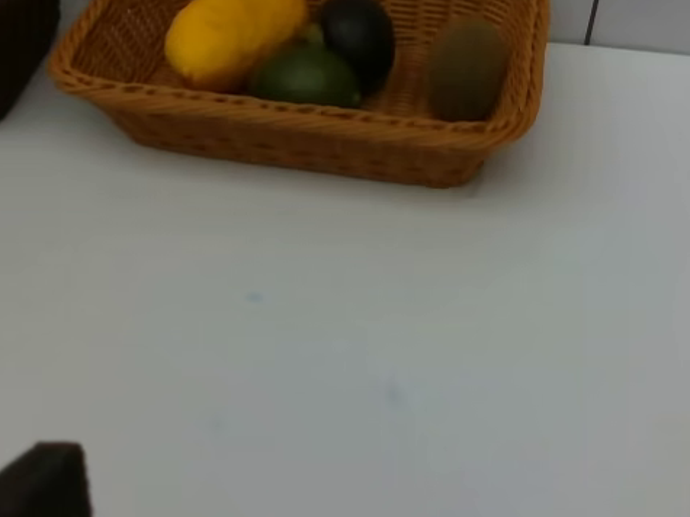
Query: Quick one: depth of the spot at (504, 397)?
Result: It's roughly 44.3 cm from the lens.
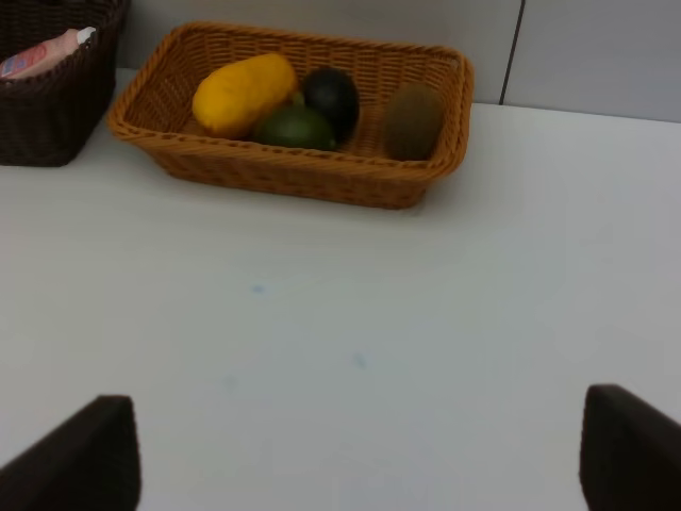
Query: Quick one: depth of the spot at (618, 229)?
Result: It's roughly 53.9 cm from the lens.
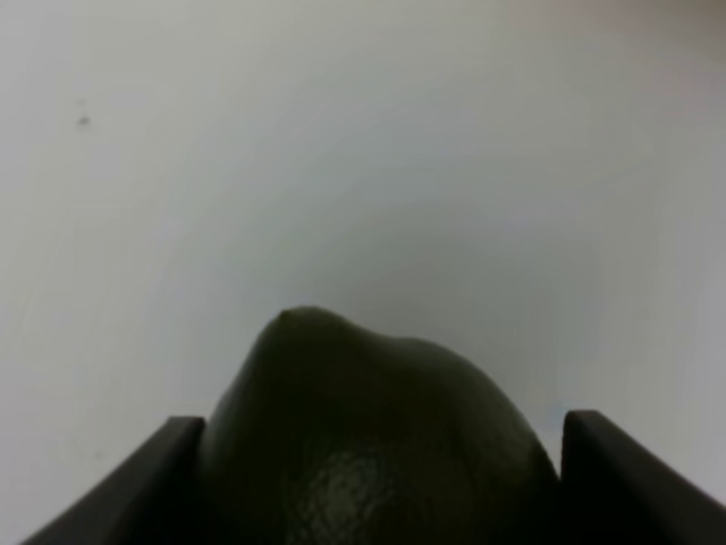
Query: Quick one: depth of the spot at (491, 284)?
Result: It's roughly 17.7 cm from the lens.
